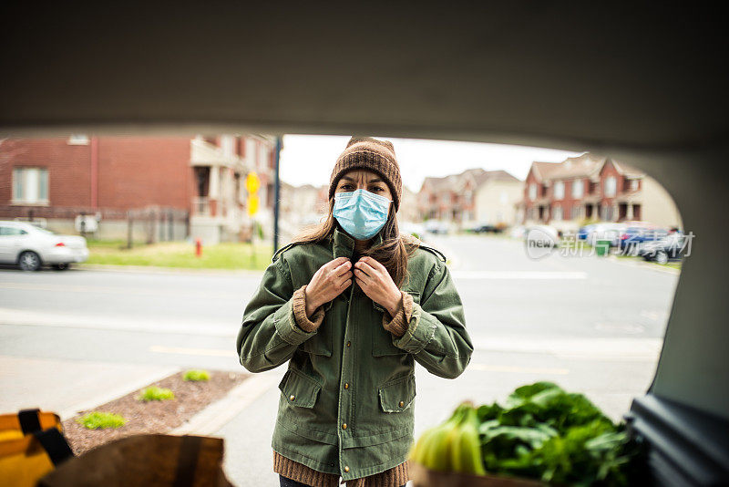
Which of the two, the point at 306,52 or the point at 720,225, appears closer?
the point at 306,52

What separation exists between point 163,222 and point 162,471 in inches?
753

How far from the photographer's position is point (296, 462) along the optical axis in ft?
5.44

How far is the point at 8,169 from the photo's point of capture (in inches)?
285

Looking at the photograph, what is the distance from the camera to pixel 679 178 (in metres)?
1.26

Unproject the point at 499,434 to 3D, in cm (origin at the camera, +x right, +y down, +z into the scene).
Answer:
(30, 42, 106)

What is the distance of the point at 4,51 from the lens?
983 millimetres

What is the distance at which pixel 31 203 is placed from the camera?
437 inches

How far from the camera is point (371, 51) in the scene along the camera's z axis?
3.09ft

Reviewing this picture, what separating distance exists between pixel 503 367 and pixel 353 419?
16.4ft

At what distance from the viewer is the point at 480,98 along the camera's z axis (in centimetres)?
105

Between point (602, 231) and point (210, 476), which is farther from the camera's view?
point (602, 231)

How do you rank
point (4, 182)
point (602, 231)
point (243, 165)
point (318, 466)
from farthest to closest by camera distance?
point (243, 165) > point (4, 182) > point (602, 231) > point (318, 466)

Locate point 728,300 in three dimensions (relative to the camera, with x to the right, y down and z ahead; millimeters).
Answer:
(881, 138, 1161)

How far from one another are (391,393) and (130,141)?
17775mm

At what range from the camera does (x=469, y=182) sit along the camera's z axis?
163 feet

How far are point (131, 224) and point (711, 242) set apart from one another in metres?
18.1

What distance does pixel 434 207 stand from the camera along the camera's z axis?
190 feet

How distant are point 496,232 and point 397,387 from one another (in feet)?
133

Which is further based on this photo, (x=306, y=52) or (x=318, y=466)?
(x=318, y=466)

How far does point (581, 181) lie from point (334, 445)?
28.4ft

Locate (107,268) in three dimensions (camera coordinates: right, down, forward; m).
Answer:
(-8.13, 0.79, 15.22)

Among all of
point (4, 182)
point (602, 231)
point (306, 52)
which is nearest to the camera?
point (306, 52)
